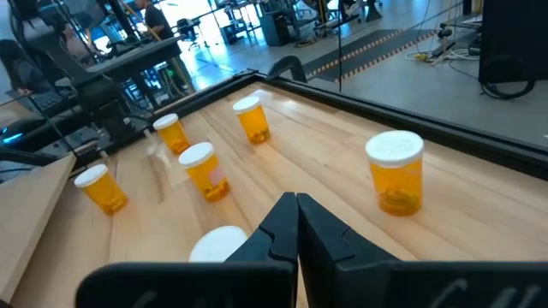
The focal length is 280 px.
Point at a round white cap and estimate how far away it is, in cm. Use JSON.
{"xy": [197, 154], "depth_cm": 33.5}
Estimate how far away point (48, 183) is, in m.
0.482
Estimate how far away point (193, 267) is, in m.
0.034
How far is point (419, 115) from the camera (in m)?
0.343
